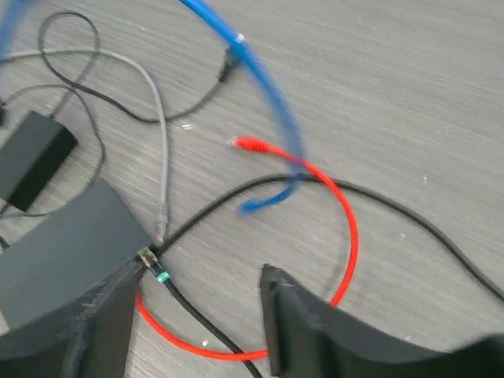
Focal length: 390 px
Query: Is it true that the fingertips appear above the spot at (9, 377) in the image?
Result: yes
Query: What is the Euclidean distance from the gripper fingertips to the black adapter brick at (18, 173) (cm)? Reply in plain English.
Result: roughly 34.7 centimetres
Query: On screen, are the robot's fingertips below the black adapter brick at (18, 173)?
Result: yes
